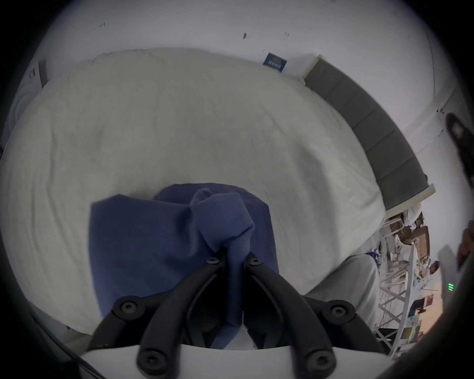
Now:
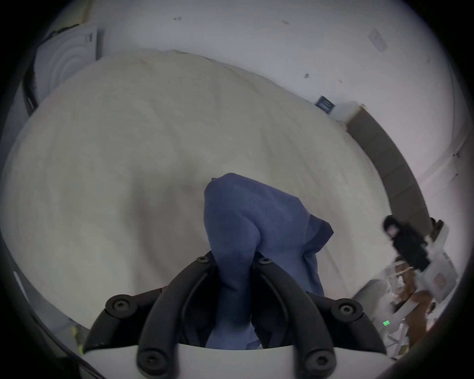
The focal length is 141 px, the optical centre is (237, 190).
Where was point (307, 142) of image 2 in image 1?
[207, 92]
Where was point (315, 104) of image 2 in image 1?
[263, 63]
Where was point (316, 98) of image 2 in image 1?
[262, 57]
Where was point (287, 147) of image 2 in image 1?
[160, 105]
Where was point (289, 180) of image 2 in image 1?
[141, 140]
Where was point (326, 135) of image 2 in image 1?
[258, 84]
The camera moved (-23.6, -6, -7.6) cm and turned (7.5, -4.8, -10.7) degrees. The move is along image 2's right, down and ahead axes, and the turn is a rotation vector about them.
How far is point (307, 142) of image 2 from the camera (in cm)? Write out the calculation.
In image 1: (207, 92)
Lens distortion: too large to triangulate
Depth ≈ 41.2 cm
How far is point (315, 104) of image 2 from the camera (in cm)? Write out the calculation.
In image 1: (263, 63)
Lens distortion: too large to triangulate
Depth ≈ 93.5 cm
